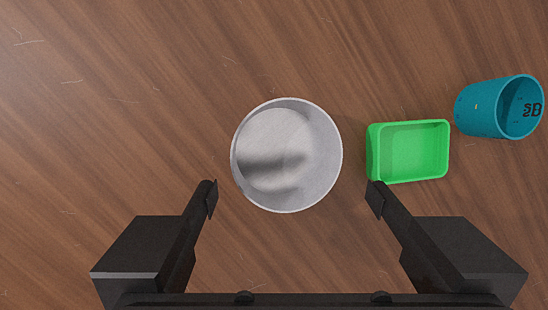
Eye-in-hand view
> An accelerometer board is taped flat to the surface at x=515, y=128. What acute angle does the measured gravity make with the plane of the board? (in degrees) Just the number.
1
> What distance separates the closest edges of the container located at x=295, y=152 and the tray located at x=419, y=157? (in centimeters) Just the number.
3.8
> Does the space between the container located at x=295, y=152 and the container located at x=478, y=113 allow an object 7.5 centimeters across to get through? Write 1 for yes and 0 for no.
1
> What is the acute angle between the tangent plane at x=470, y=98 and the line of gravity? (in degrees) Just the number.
3
